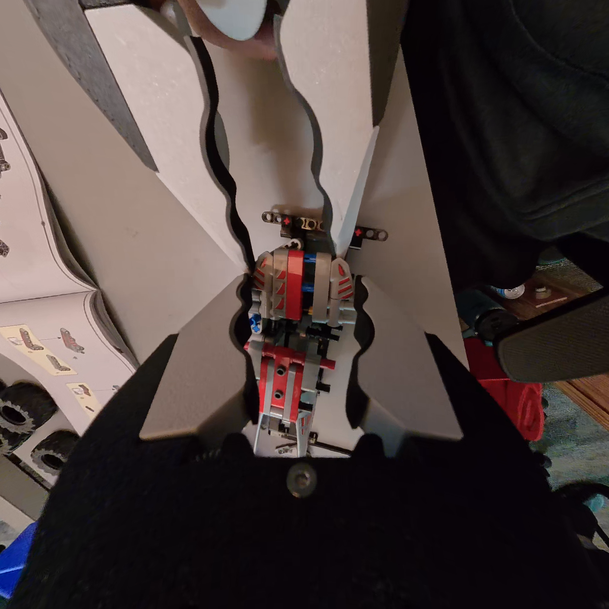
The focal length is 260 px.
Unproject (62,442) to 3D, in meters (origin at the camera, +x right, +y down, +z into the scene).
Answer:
(-0.293, 0.166, 0.309)

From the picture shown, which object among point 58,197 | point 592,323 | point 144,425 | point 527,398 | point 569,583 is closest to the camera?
point 569,583

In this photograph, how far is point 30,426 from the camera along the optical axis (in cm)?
28.3

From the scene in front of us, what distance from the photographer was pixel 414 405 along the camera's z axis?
68mm

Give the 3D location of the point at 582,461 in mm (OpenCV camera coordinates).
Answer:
(1370, 770, 1257)

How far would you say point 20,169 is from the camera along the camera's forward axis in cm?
19.3

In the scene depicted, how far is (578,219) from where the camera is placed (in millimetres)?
170

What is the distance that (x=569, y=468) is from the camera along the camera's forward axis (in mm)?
1285

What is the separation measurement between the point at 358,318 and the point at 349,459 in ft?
0.200

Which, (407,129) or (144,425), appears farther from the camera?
(407,129)

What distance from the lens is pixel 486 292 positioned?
83.6 centimetres

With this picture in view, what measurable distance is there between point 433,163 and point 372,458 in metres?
0.249

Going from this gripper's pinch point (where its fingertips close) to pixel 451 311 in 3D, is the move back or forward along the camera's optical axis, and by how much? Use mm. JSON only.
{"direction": "forward", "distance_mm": 60}

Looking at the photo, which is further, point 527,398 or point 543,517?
point 527,398

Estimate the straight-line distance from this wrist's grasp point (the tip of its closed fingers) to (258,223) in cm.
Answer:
7.5

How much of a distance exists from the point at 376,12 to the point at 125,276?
0.243 meters

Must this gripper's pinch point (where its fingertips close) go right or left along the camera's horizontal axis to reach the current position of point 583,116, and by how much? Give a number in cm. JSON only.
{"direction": "right", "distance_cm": 15.2}

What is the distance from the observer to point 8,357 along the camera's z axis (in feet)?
0.855

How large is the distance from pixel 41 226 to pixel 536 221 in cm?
38.1

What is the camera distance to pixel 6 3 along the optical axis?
15.6 cm

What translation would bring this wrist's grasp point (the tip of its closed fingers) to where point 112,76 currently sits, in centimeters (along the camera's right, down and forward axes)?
(-5.7, -5.3, -7.7)

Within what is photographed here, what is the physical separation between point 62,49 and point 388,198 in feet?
0.555

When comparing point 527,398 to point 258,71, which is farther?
point 527,398

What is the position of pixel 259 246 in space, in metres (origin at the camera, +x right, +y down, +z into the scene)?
(-0.036, -0.046, 0.205)

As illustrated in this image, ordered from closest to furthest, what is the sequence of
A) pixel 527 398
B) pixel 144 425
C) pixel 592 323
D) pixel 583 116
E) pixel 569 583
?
pixel 569 583 → pixel 144 425 → pixel 583 116 → pixel 592 323 → pixel 527 398

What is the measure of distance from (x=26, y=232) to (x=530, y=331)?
0.456 m

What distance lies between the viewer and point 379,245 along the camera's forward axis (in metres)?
0.197
